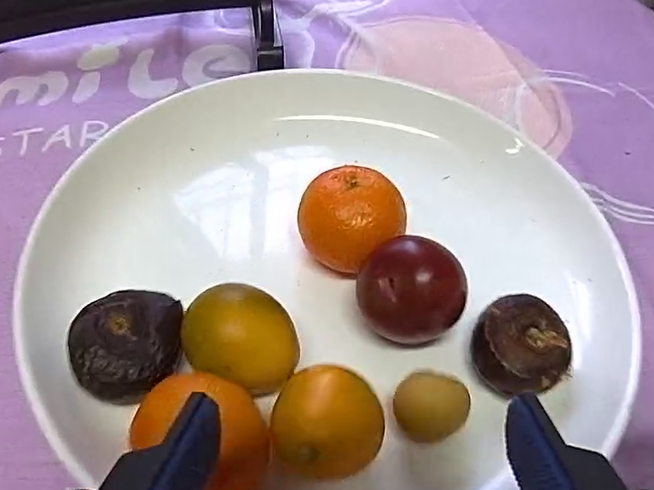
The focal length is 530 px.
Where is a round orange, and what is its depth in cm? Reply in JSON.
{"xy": [352, 208], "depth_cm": 20.7}
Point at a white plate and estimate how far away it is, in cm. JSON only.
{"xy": [182, 204], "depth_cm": 23.8}
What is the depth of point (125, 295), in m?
0.178
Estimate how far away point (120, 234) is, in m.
0.219
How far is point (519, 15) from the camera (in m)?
0.404
